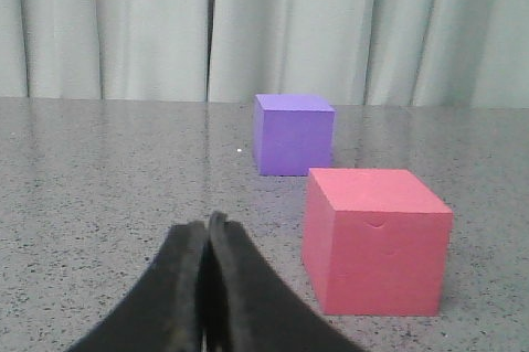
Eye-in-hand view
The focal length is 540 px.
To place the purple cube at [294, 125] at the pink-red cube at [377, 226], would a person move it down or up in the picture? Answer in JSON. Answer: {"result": "down"}
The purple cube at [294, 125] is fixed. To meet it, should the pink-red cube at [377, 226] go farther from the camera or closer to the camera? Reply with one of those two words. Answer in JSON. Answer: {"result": "farther"}
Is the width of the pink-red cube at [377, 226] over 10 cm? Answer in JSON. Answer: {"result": false}
